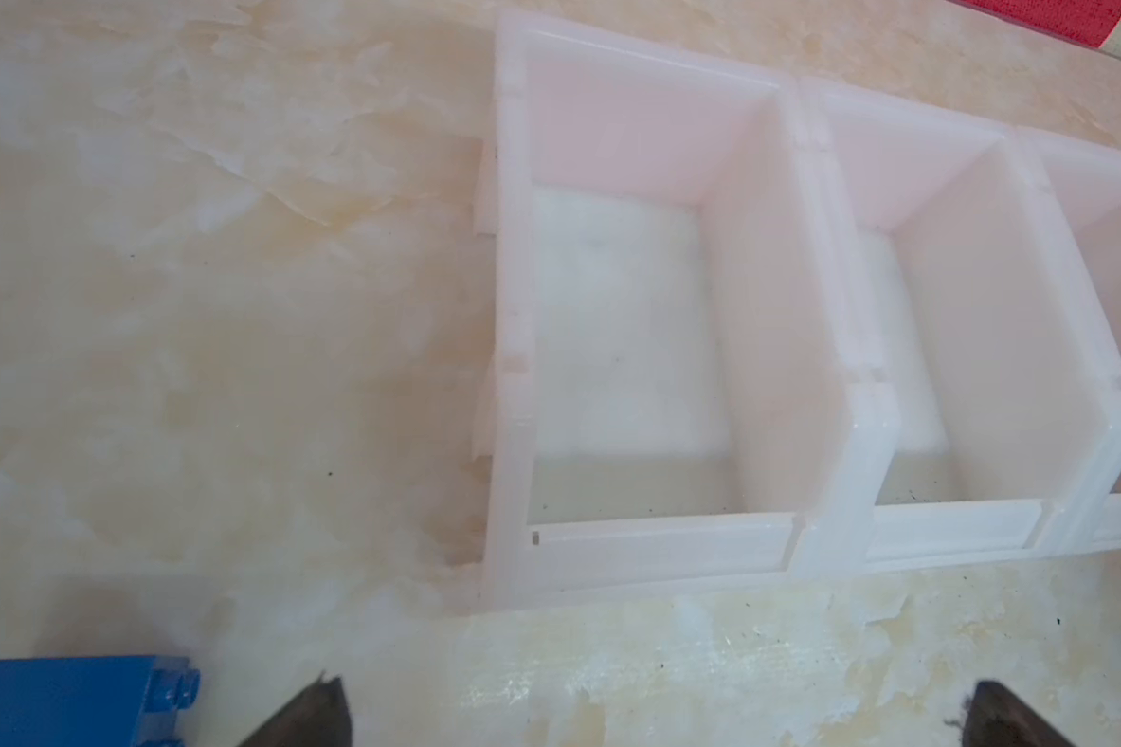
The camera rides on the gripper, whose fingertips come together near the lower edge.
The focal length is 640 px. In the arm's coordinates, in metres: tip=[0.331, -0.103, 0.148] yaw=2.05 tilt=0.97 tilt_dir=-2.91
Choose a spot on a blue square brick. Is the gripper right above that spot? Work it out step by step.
Blue square brick: at (53, 742)
Where the gripper would land: (512, 701)
Offset right in the picture ~ -0.109 m
Offset up in the picture ~ -0.006 m
Picture right, in the arm's axes = (cos(yaw), sin(yaw)) = (cos(2.05), sin(2.05)) = (-0.461, 0.887)
Picture up, in the arm's axes = (-sin(yaw), cos(yaw)) = (-0.887, -0.461)
Move = offset right * picture right + offset up * picture up = -0.109 * (-0.461, 0.887) + (-0.006) * (-0.887, -0.461) = (0.056, -0.094) m
Goal = tip + move = (0.331, -0.103) + (0.056, -0.094) = (0.387, -0.197) m
Length of the move = sqrt(0.056**2 + (-0.094)**2) = 0.109 m
Lined up (within 0.02 m)? 0.109 >= 0.02, so no
